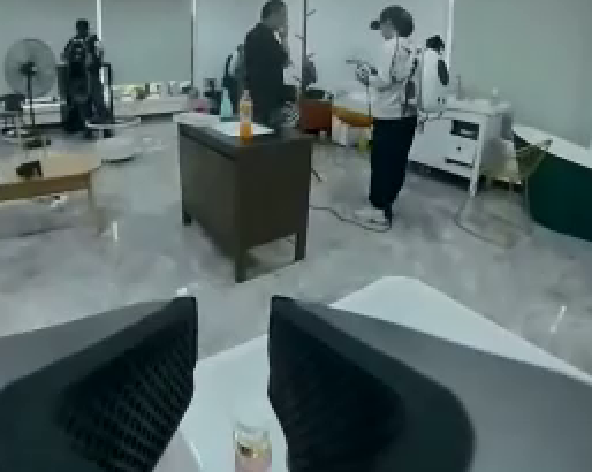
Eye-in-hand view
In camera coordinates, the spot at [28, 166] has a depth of one hundred seventy-seven centimetres.
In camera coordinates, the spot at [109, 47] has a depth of four hundred forty-one centimetres.
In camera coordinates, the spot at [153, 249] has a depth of two hundred fifteen centimetres.
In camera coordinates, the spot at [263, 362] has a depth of eighty-one centimetres.
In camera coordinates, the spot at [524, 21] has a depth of two hundred seventy-seven centimetres.
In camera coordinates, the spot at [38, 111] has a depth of four hundred thirteen centimetres.
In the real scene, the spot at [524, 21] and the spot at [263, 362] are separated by three hundred eighty-two centimetres, point to point.
